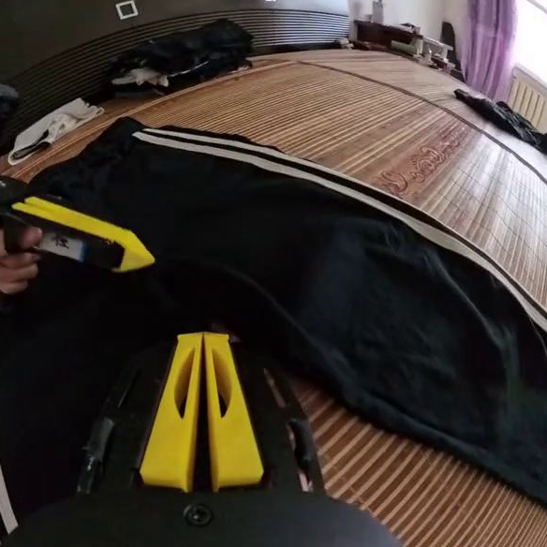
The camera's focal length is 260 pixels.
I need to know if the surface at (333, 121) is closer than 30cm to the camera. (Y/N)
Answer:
N.
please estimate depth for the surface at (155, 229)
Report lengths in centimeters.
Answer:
About 28.0cm.
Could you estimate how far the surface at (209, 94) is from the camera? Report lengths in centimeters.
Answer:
About 58.5cm.
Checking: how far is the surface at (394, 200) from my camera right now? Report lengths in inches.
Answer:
About 13.0in.
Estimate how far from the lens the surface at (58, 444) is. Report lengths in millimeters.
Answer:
About 125mm.
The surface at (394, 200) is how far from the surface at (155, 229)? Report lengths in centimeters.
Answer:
About 30.0cm.
